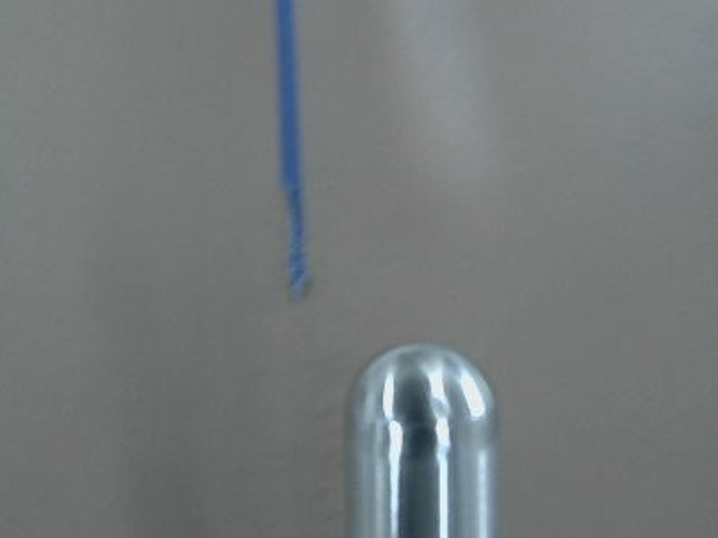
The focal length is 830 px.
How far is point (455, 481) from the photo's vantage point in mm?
124

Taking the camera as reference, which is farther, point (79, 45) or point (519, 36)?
point (79, 45)

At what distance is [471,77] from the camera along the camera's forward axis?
1.307 feet

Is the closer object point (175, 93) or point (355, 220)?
point (355, 220)

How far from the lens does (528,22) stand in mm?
405

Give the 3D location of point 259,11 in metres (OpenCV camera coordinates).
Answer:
(-0.052, -0.134, 0.426)

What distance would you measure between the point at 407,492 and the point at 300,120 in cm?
29.9

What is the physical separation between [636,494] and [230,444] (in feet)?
0.538

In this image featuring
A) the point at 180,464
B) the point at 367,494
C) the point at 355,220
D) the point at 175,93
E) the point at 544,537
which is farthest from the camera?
the point at 175,93

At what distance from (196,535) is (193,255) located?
12.2 centimetres

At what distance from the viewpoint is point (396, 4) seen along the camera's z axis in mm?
418

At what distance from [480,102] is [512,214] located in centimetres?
6.0

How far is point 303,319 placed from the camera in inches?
14.40

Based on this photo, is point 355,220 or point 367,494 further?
point 355,220

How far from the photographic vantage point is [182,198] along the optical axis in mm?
394

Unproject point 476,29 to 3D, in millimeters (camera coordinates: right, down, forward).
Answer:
(59, -120, 407)

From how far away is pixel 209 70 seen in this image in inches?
16.41

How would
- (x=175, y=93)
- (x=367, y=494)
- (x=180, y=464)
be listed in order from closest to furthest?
(x=367, y=494), (x=180, y=464), (x=175, y=93)

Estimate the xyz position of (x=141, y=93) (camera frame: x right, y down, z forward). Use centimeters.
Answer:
(-11.0, -8.9, 41.6)

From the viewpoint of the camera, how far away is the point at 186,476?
349mm

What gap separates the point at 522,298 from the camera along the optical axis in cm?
35.8

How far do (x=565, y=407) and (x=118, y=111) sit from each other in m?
0.257

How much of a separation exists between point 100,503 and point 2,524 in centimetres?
4.2
